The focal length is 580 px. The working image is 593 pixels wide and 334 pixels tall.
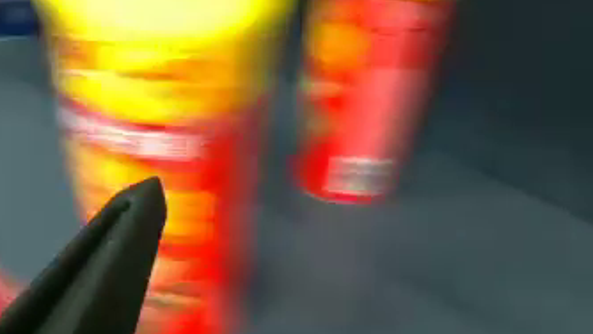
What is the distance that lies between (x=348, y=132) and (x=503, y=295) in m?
0.160

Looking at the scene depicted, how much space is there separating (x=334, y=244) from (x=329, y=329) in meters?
0.071

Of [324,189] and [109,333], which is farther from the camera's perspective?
[324,189]

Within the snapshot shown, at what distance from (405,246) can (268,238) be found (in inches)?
3.93

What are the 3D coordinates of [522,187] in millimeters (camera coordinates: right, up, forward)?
(197, -18, 496)

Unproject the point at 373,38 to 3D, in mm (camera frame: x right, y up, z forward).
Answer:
(45, 74, 344)

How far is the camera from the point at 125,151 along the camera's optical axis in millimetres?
217

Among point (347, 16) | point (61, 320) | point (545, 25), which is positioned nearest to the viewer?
point (61, 320)

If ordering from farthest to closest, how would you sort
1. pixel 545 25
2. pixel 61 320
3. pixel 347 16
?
1. pixel 545 25
2. pixel 347 16
3. pixel 61 320

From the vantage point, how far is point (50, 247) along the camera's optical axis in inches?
15.00

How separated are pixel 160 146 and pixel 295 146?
274 millimetres

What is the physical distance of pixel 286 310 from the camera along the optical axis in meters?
0.362

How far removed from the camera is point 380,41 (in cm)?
34.5

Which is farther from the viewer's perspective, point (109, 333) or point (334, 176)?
point (334, 176)

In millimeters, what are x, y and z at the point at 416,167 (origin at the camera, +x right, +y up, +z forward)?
(100, -1, 487)

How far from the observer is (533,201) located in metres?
0.482

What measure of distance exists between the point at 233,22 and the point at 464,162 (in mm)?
355

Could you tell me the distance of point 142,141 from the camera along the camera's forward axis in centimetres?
21.2

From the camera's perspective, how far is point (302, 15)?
560 mm

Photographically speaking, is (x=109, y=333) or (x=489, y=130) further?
(x=489, y=130)

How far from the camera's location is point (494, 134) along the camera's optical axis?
49.6cm

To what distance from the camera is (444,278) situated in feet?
1.329

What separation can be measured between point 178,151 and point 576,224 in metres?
0.378
